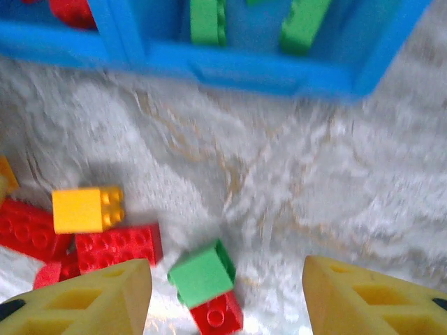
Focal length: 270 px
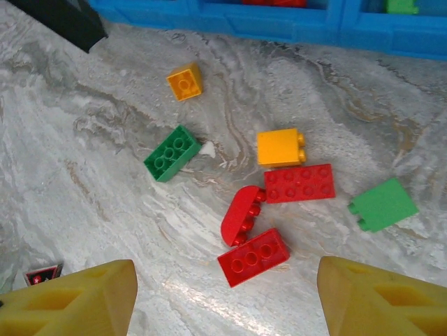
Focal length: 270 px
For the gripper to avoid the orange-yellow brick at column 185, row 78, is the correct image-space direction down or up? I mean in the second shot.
down
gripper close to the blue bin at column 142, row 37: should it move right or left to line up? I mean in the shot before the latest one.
left
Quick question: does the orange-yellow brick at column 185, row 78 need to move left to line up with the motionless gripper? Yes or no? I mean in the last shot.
No
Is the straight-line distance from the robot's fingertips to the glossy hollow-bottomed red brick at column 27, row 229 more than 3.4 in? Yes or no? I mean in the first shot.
Yes
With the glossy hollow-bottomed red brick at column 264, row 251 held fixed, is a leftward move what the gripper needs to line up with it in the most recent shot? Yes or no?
No
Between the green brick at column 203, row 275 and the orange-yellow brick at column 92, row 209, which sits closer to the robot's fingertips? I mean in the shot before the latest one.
green brick
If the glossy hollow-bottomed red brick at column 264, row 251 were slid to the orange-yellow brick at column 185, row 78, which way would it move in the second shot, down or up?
up
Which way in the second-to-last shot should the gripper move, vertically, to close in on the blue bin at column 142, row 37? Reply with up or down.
up
